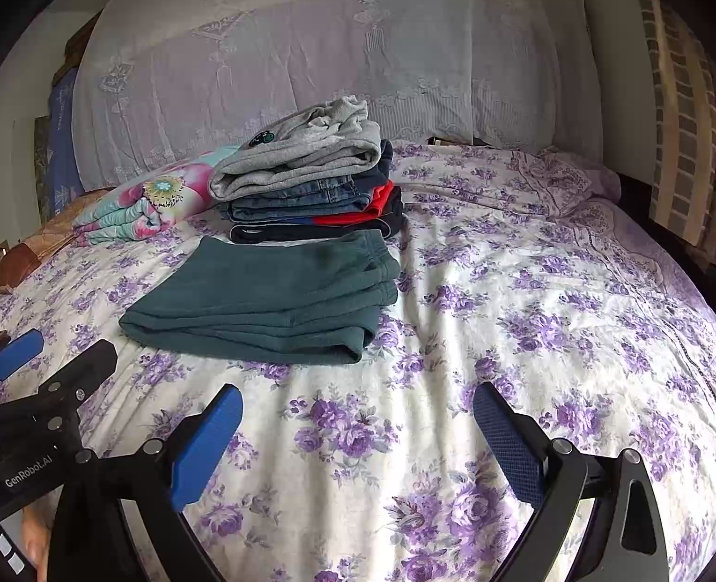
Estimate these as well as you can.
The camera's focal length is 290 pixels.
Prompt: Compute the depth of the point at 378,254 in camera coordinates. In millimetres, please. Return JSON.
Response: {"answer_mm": 262}

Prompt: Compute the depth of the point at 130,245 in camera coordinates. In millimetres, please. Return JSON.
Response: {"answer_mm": 429}

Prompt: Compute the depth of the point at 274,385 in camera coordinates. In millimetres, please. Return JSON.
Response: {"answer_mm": 175}

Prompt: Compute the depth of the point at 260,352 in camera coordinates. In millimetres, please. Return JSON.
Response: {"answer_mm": 198}

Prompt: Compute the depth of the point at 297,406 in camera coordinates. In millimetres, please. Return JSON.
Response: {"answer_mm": 160}

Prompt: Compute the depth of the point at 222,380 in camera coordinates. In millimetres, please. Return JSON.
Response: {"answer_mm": 178}

